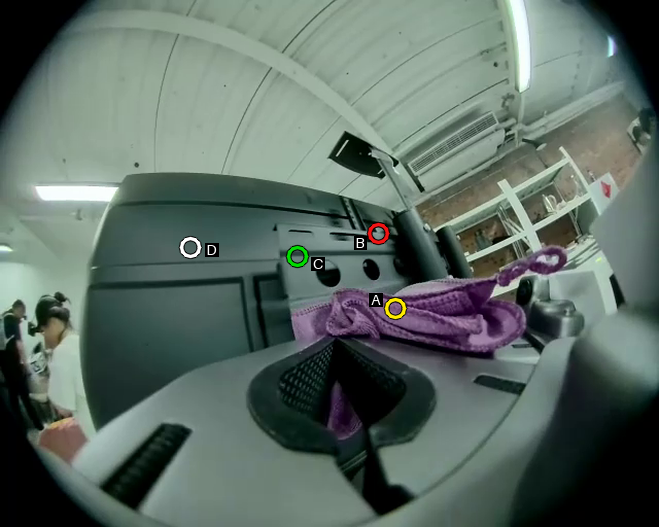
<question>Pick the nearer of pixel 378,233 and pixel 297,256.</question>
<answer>Pixel 297,256</answer>
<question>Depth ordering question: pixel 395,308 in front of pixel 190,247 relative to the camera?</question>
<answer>Yes</answer>
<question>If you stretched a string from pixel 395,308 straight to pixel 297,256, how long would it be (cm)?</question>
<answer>10.1 cm</answer>
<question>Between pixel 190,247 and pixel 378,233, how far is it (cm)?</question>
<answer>27.9 cm</answer>
